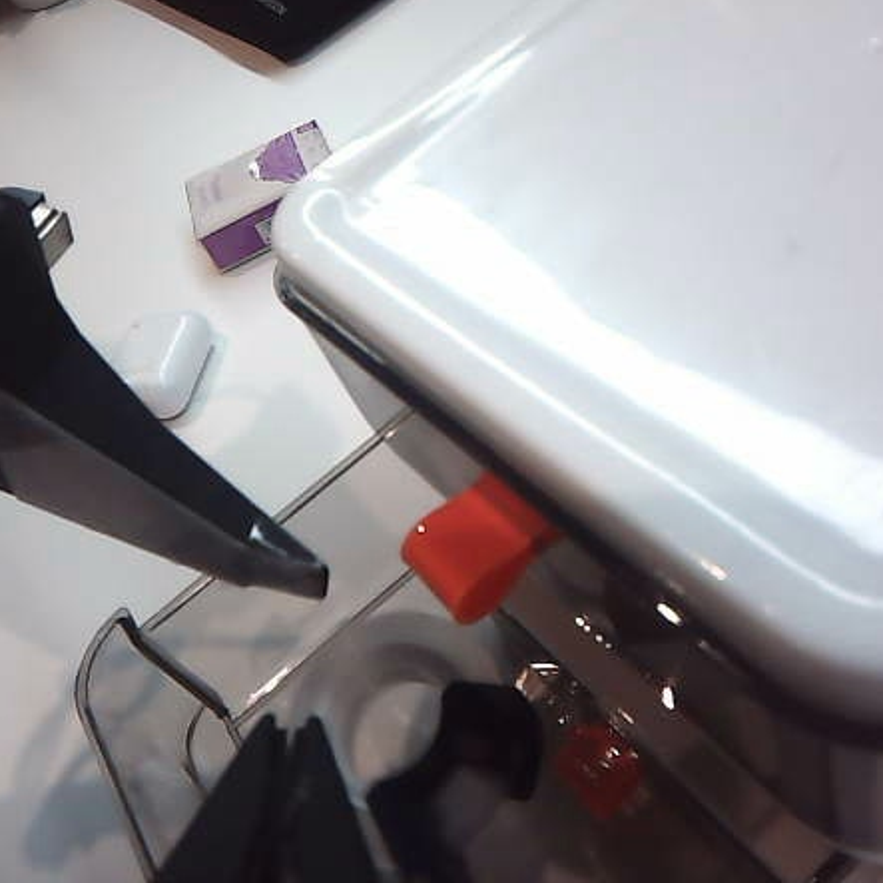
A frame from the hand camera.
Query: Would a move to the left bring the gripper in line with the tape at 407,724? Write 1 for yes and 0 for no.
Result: 0
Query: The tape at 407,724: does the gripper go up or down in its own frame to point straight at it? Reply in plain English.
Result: The gripper should go down.
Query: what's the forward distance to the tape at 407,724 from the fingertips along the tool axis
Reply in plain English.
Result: Around 10.2 centimeters to go.
